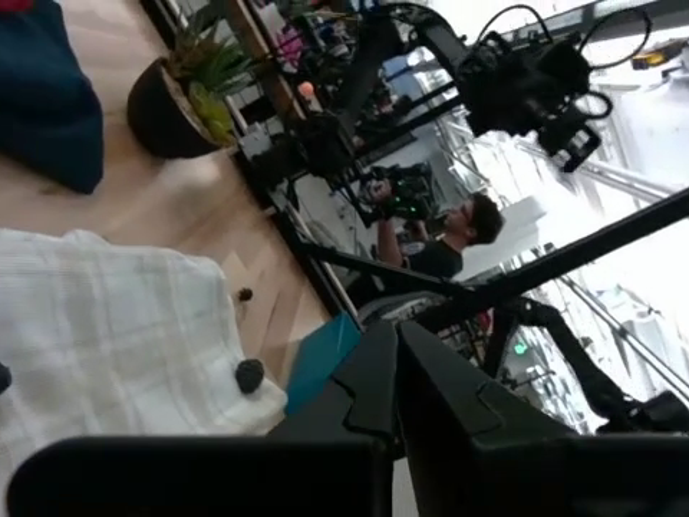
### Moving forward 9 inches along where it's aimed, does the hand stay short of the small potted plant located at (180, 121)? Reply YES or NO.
YES

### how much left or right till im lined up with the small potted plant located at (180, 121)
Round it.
left: 7 inches

